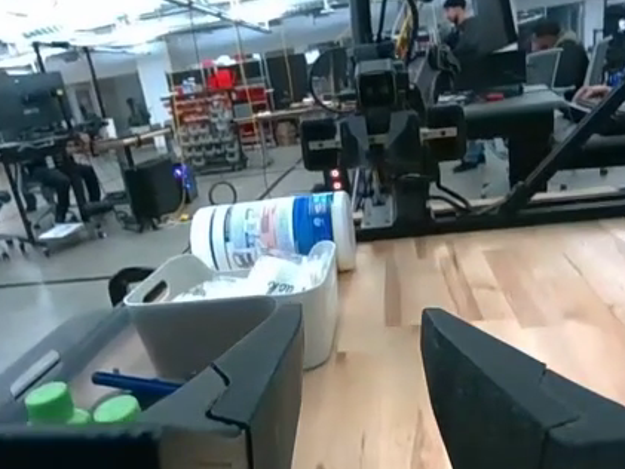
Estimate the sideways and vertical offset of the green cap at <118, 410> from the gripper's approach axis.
It's 4.4 inches to the left and 4.2 inches down.
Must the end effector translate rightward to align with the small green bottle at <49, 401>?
No
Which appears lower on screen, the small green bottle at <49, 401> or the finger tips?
In the frame, the small green bottle at <49, 401> appears lower than the finger tips.
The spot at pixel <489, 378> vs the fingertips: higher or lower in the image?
The spot at pixel <489, 378> is lower in the image.
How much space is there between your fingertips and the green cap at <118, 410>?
It measures 7.2 inches.
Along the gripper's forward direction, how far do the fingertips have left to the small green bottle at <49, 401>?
4.6 inches.
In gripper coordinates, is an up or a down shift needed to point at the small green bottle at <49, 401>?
The gripper should go down.
